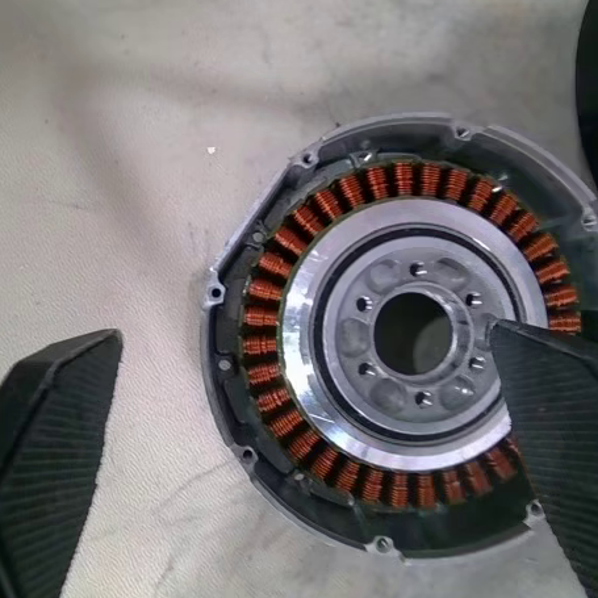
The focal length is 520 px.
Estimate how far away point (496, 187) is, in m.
0.119
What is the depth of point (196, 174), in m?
0.136
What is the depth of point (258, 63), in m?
0.138
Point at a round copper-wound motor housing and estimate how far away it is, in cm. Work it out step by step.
Pixel: (405, 339)
Edge pixels: (321, 532), (480, 129)
Size in the image = √((480 - 321)² + (532 - 129)²) = 433 px
Physical size ≈ 9.5 cm
Depth = focal length × physical size / size in the image = 520 × 9.5 / 433 = 11.4 cm
